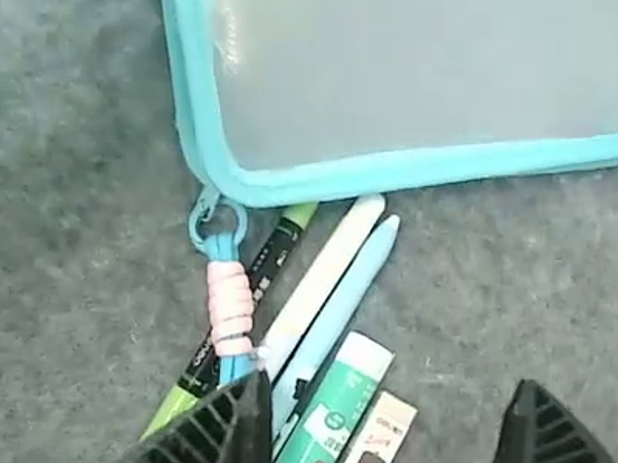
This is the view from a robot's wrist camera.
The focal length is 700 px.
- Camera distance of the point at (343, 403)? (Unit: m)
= 0.259
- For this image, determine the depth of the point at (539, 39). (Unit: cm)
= 29.5
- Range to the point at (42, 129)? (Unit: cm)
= 26.4
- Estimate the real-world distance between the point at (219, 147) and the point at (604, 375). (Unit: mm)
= 182
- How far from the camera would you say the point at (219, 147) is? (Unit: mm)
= 262
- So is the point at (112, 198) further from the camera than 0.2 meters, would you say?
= yes
